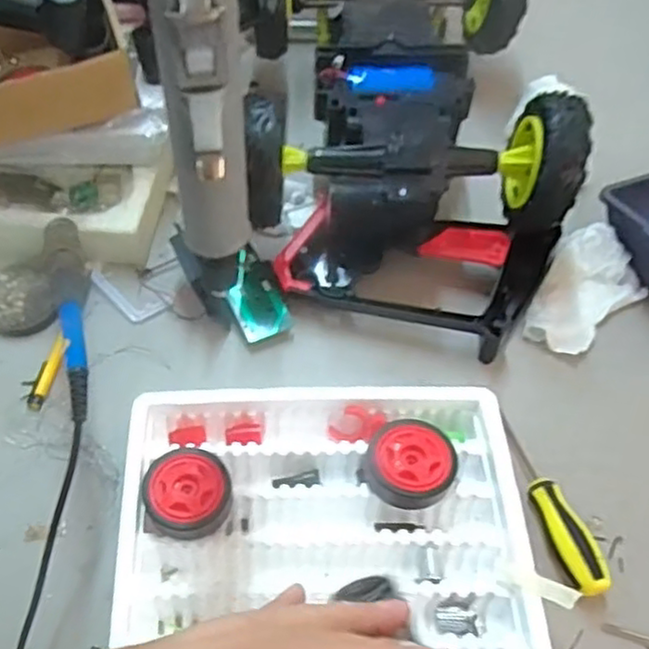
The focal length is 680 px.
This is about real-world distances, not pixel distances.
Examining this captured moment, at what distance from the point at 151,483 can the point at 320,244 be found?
267mm

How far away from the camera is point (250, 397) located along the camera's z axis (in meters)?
0.480

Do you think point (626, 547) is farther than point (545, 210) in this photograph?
No

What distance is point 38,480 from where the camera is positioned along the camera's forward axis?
0.463m

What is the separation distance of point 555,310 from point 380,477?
0.760 ft

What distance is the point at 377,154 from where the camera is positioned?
543 millimetres

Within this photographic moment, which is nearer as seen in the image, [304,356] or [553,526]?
[553,526]

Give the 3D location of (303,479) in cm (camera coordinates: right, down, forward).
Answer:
(-1.5, 10.9, 46.4)

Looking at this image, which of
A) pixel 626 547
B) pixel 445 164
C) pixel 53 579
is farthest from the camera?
pixel 445 164

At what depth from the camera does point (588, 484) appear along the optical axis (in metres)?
0.498

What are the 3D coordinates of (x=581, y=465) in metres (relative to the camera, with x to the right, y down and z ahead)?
(0.183, 0.105, 0.509)

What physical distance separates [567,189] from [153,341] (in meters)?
0.328

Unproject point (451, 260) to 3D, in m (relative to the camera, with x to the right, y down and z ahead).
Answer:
(0.100, -0.047, 0.598)

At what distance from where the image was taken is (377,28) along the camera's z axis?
652mm

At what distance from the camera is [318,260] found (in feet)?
1.937

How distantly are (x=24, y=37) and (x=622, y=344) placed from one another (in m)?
0.581

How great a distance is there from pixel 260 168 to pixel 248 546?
0.880 ft

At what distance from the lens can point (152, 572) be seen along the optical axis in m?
0.413

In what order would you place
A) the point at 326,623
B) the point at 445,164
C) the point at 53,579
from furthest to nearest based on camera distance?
the point at 445,164 → the point at 53,579 → the point at 326,623

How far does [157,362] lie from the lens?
0.538 meters

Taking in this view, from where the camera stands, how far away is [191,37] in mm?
264

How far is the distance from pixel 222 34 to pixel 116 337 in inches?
13.00

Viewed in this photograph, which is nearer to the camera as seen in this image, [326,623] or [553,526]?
[326,623]
